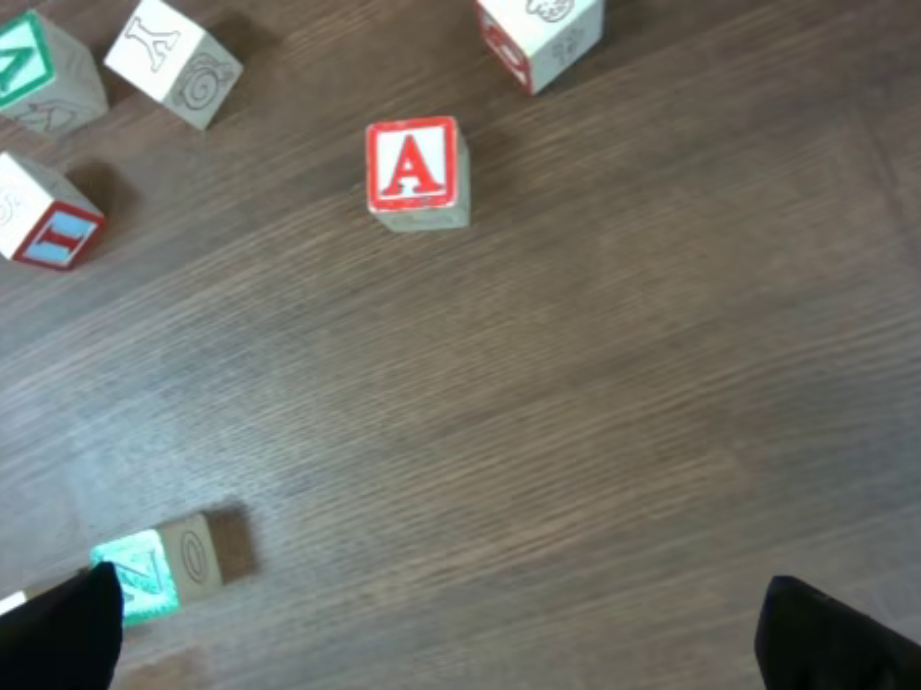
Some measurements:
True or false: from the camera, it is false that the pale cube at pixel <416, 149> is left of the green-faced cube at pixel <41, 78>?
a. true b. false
a
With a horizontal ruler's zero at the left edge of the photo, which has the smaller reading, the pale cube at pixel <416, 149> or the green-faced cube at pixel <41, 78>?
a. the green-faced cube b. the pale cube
a
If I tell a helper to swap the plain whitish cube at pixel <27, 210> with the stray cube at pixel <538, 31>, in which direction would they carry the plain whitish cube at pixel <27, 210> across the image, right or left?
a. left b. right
b
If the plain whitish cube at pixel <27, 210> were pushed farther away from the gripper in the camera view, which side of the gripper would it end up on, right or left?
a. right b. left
b
